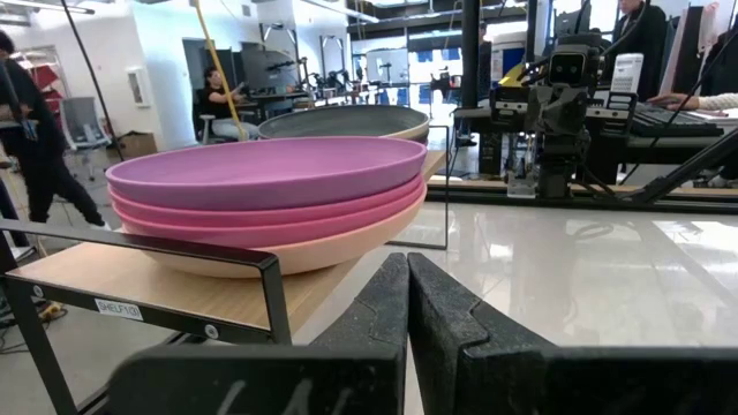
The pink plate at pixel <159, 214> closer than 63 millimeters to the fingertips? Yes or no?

No

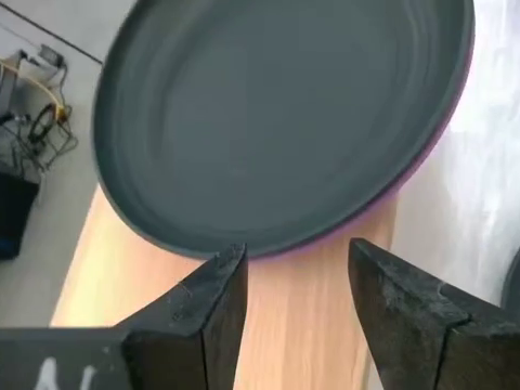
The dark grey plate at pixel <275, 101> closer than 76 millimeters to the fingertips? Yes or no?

No

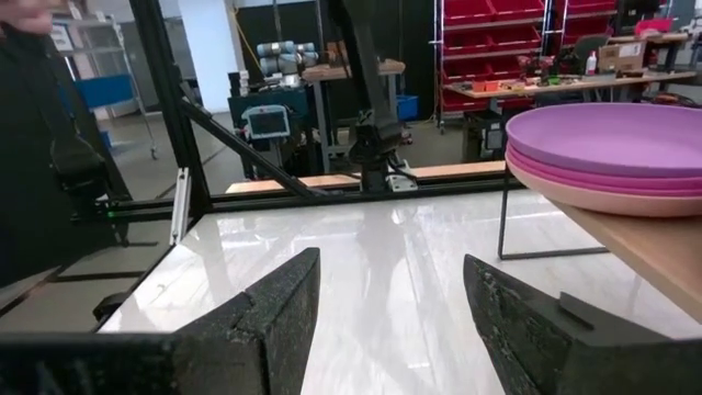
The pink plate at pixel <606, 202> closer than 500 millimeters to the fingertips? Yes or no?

Yes

